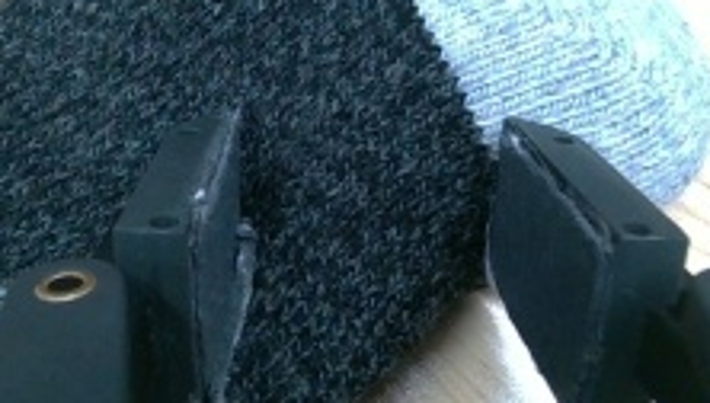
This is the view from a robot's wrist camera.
[INFO] viewer distance to pixel (267,343): 9.2cm.
[INFO] closest between pixel (177,94) and pixel (107,363): Pixel (107,363).
[INFO] pixel (561,219) camera depth: 8.1cm.
[INFO] pixel (398,279) depth from viewpoint: 9.8cm.
[INFO] estimated depth of pixel (129,139): 10.1cm.
